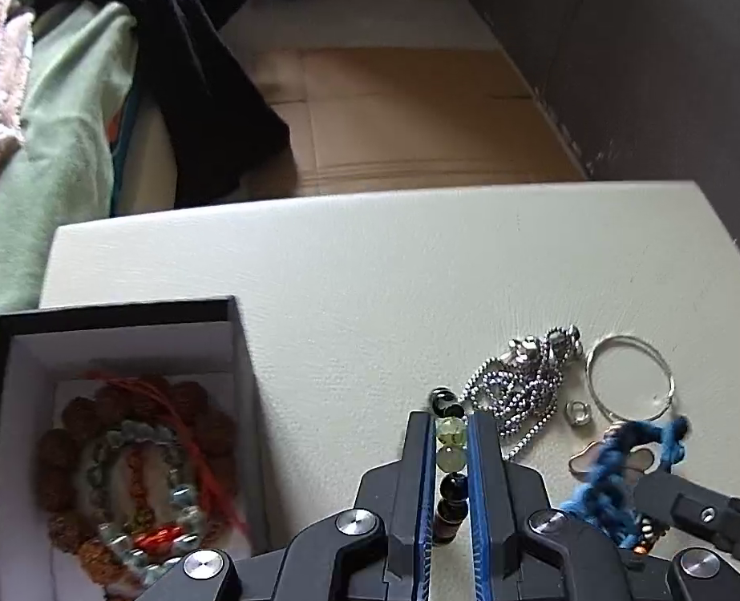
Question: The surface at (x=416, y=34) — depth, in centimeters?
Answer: 120.1 cm

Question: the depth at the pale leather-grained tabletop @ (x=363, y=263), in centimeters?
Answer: 24.6 cm

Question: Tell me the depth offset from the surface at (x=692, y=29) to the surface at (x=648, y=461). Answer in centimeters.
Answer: -38.5 cm

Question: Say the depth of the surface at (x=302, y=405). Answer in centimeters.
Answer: 20.5 cm

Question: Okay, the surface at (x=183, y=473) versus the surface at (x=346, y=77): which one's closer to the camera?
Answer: the surface at (x=183, y=473)

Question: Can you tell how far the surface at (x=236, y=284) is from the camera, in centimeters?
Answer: 23.3 cm

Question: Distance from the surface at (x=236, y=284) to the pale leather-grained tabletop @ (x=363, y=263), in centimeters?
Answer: 6.4 cm

